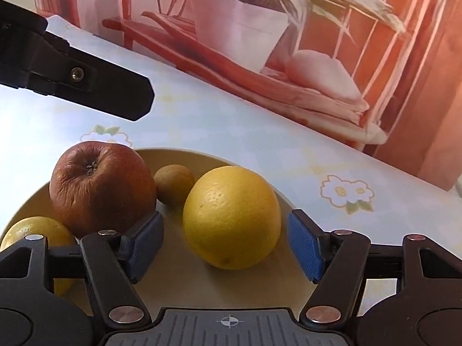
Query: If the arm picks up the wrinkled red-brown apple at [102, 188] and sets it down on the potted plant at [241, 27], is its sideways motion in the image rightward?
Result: yes
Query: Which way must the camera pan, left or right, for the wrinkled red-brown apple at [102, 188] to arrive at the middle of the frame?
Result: left
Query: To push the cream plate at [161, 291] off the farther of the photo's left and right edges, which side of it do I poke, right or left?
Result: left
